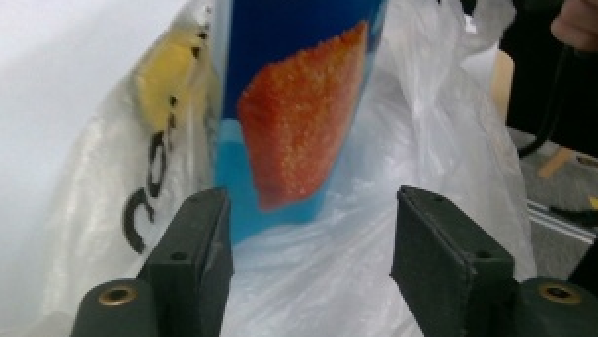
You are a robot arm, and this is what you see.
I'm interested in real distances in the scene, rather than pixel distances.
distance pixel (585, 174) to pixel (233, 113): 1689 millimetres
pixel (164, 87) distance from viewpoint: 182 millimetres
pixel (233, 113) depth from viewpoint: 145 millimetres
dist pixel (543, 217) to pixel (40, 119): 1380 millimetres
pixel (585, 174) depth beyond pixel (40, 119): 1267 millimetres
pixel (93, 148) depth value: 234 millimetres
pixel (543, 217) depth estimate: 1299 millimetres
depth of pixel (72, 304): 170 millimetres
